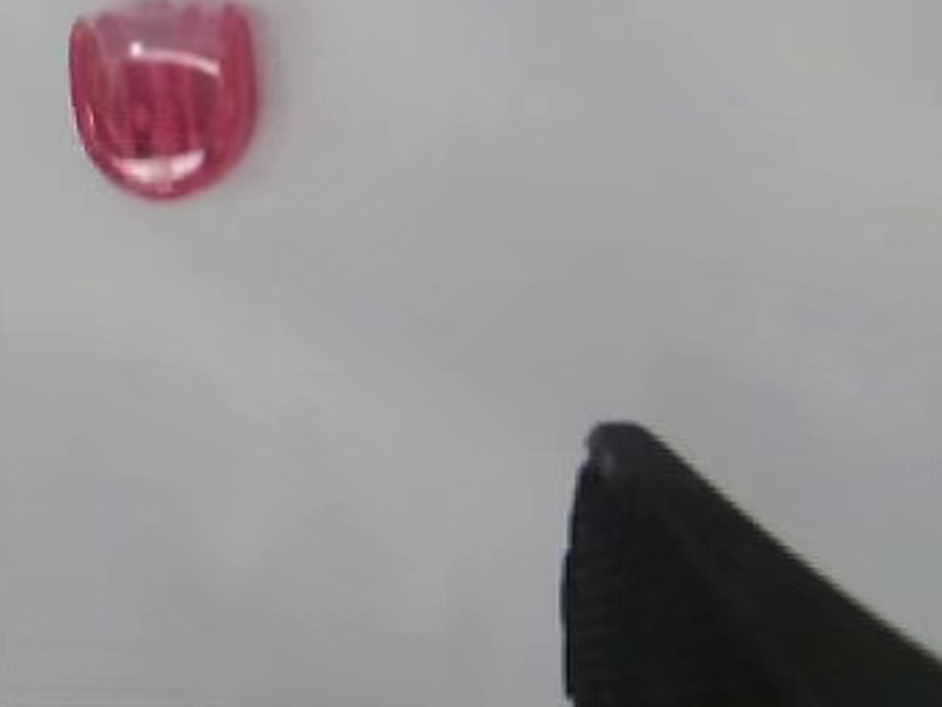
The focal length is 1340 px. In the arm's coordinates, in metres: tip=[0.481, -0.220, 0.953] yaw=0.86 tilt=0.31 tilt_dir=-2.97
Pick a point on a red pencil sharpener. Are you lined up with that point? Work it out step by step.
Red pencil sharpener: at (165, 91)
Going straight down, the gripper lands at: (441, 130)
Offset right in the picture ≈ -0.055 m
Offset up in the picture ≈ 0.008 m
Picture right, in the arm's axes = (cos(yaw), sin(yaw)) = (cos(0.86), sin(0.86)) = (0.652, 0.758)
Picture up, in the arm's axes = (-sin(yaw), cos(yaw)) = (-0.758, 0.652)
Move = offset right × picture right + offset up × picture up = -0.055 × (0.652, 0.758) + 0.008 × (-0.758, 0.652) = (-0.042, -0.036) m
Target = tip + move = (0.481, -0.220) + (-0.042, -0.036) = (0.439, -0.256) m
Length of the move = √((-0.042)² + (-0.036)²) = 0.055 m
Lined up (within 0.02 m)? 0.055 ≥ 0.02, so no
